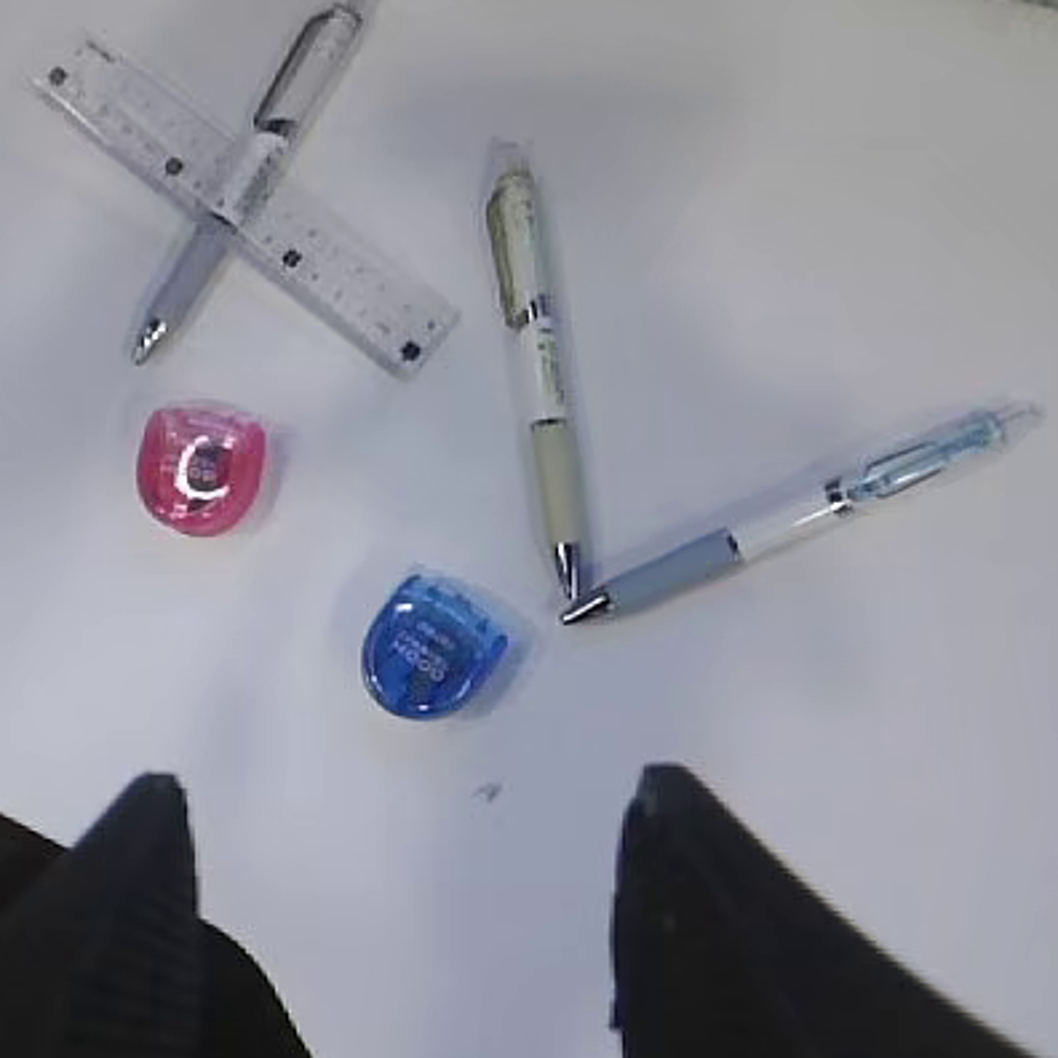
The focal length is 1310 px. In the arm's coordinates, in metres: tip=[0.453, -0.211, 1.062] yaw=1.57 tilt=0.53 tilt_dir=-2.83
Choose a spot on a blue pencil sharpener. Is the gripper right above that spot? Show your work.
Blue pencil sharpener: at (434, 642)
Spot straight below the gripper: (543, 685)
Gap right in the image ≈ -0.030 m
Gap up in the image ≈ 0.013 m
Image right, in the arm's axes = (cos(yaw), sin(yaw)) = (cos(1.57), sin(1.57)) = (0.001, 1.000)
Image up, in the arm's axes = (-sin(yaw), cos(yaw)) = (-1.000, 0.001)
Move = gap right · image right + gap up · image up = -0.030 · (0.001, 1.000) + 0.013 · (-1.000, 0.001) = (-0.013, -0.030) m
Goal = tip + move = (0.453, -0.211) + (-0.013, -0.030) = (0.440, -0.241) m
Length of the move = √((-0.013)² + (-0.030)²) = 0.033 m
Lined up (within 0.02 m)? 0.033 ≥ 0.02, so no
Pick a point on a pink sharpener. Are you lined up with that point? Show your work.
Pink sharpener: at (201, 450)
Spot straight below the gripper: (543, 685)
Gap right in the image ≈ -0.104 m
Gap up in the image ≈ 0.073 m
Image right, in the arm's axes = (cos(yaw), sin(yaw)) = (cos(1.57), sin(1.57)) = (0.001, 1.000)
Image up, in the arm's axes = (-sin(yaw), cos(yaw)) = (-1.000, 0.001)
Move = gap right · image right + gap up · image up = -0.104 · (0.001, 1.000) + 0.073 · (-1.000, 0.001) = (-0.073, -0.104) m
Goal = tip + move = (0.453, -0.211) + (-0.073, -0.104) = (0.380, -0.315) m
Length of the move = √((-0.073)² + (-0.104)²) = 0.127 m
Lined up (within 0.02 m)? 0.127 ≥ 0.02, so no
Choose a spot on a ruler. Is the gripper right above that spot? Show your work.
Ruler: at (129, 113)
Spot straight below the gripper: (543, 685)
Gap right in the image ≈ -0.135 m
Gap up in the image ≈ 0.189 m
Image right, in the arm's axes = (cos(yaw), sin(yaw)) = (cos(1.57), sin(1.57)) = (0.001, 1.000)
Image up, in the arm's axes = (-sin(yaw), cos(yaw)) = (-1.000, 0.001)
Move = gap right · image right + gap up · image up = -0.135 · (0.001, 1.000) + 0.189 · (-1.000, 0.001) = (-0.189, -0.135) m
Goal = tip + move = (0.453, -0.211) + (-0.189, -0.135) = (0.264, -0.346) m
Length of the move = √((-0.189)² + (-0.135)²) = 0.232 m
Lined up (within 0.02 m)? 0.232 ≥ 0.02, so no
